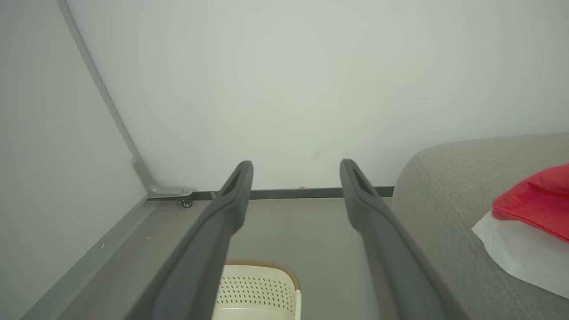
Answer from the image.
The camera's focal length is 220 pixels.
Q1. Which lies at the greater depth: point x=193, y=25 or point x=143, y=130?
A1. Point x=143, y=130

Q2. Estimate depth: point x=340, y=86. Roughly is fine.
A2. 70 centimeters

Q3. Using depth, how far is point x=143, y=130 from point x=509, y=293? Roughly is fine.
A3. 116 centimeters

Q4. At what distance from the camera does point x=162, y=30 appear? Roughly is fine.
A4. 71 centimeters

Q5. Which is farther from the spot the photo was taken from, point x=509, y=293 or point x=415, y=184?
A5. Point x=415, y=184

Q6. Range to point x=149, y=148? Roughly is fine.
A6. 99 centimeters

